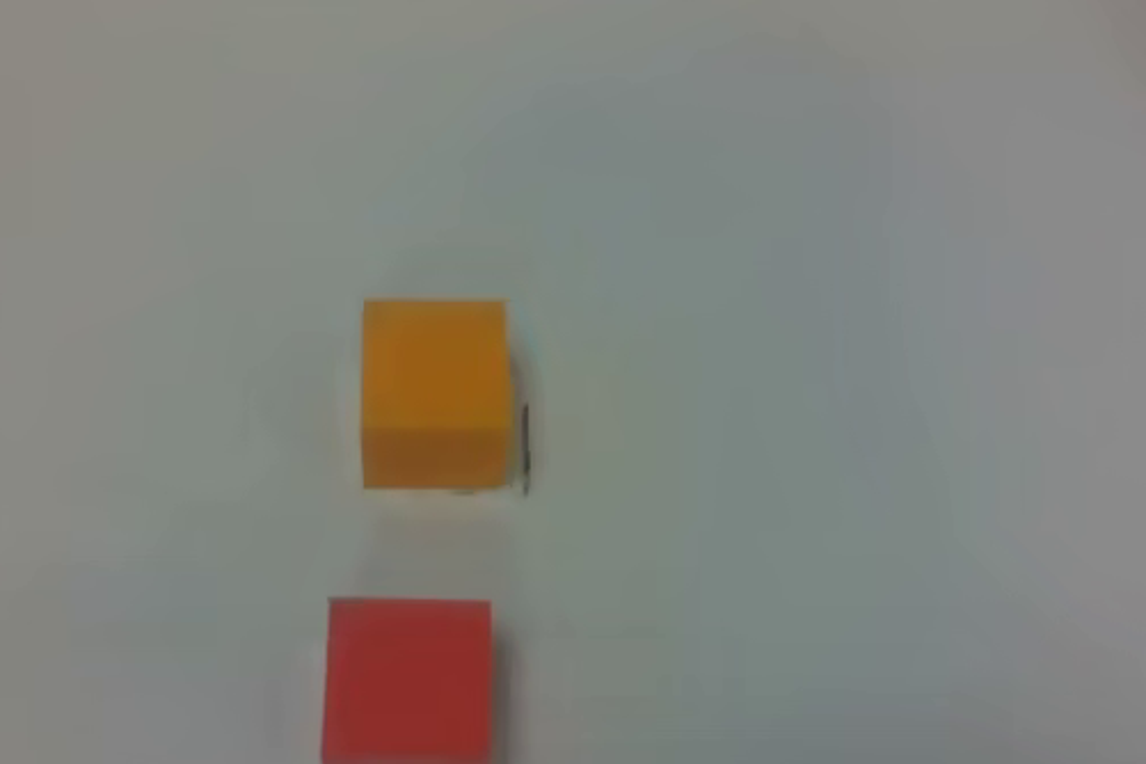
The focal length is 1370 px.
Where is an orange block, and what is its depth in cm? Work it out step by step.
Location: (433, 392)
Edge pixels: (442, 300), (442, 488)
Apparent size = 488 - 300 = 188 px
Real size ≈ 5.2 cm
Depth = focal length × real size / apparent size = 1370 × 5.2 / 188 = 37.9 cm
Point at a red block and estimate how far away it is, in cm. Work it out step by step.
Location: (410, 694)
Edge pixels: (324, 695), (495, 698)
Apparent size = √((495 - 324)² + (698 - 695)²) = 171 px
Real size ≈ 4.1 cm
Depth = focal length × real size / apparent size = 1370 × 4.1 / 171 = 32.8 cm
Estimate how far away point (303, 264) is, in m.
0.423
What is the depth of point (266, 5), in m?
0.468
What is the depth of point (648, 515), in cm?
39.3
